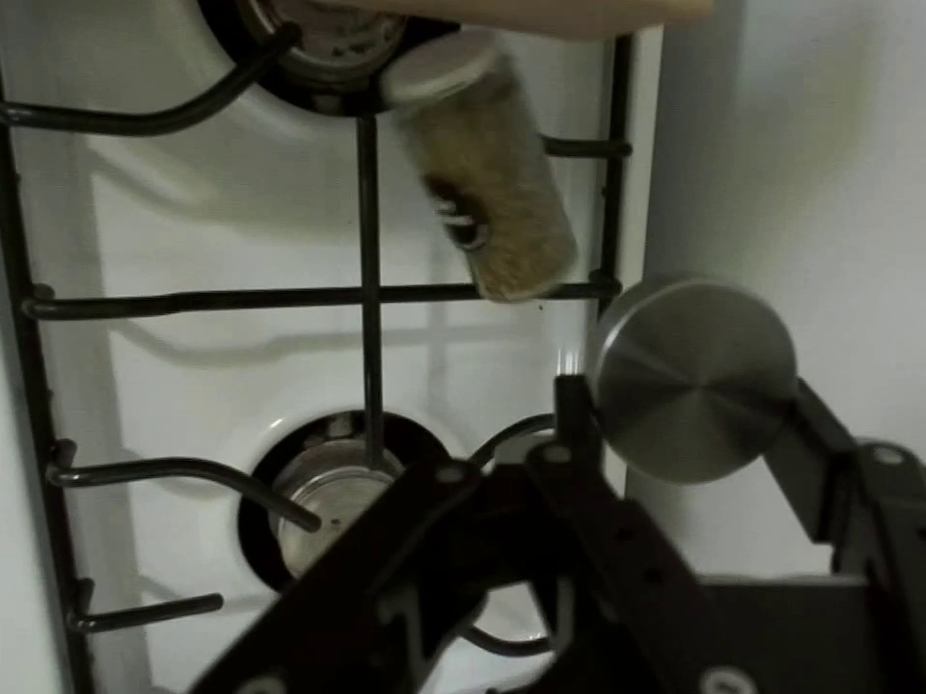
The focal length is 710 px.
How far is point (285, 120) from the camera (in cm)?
27.9
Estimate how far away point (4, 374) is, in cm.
24.0
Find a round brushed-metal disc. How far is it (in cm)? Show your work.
Location: (696, 376)
Opposite edges: (666, 276), (722, 477)
Span in pixels = sqrt((722 - 666)^2 + (477 - 276)^2) = 209 px
Real span ≈ 4.6 cm
Distance from the camera = focal length * real span / span in pixels = 710 * 4.6 / 209 = 15.6 cm
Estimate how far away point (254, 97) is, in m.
0.273
